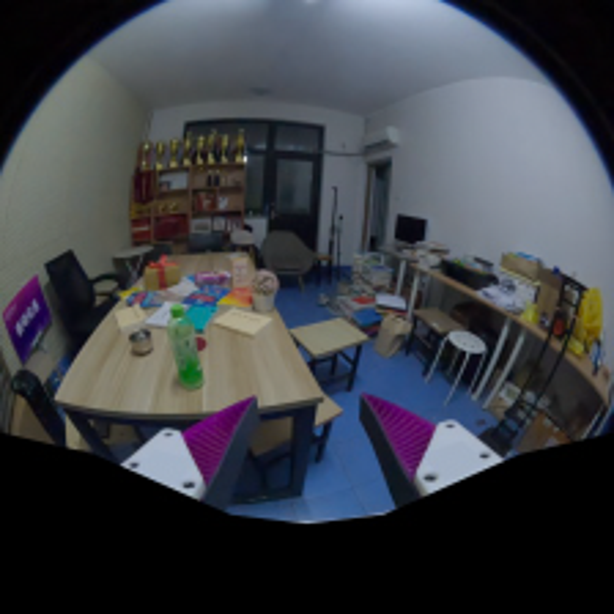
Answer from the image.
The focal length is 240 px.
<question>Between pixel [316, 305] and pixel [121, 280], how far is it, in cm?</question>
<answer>213.7 cm.</answer>
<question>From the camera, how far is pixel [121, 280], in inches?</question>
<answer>58.3 in.</answer>
